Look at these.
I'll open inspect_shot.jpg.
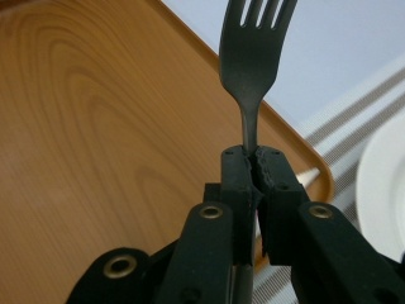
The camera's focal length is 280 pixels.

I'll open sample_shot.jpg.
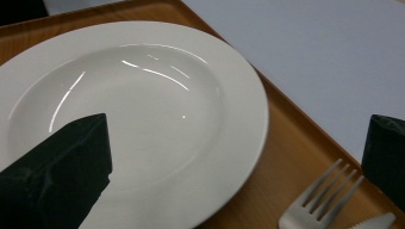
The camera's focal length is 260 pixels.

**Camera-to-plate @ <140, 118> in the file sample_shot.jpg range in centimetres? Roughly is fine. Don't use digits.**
twenty-two centimetres

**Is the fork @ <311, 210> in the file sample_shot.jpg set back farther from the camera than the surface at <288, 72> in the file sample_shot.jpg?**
no

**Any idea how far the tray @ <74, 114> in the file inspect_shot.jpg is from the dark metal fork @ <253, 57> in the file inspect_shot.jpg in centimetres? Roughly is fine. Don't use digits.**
twenty centimetres

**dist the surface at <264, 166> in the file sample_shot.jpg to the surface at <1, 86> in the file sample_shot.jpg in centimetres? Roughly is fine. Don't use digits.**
twenty-one centimetres

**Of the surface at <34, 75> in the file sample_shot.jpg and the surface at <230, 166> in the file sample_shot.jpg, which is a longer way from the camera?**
the surface at <34, 75> in the file sample_shot.jpg

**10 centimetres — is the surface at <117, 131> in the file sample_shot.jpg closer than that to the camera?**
no

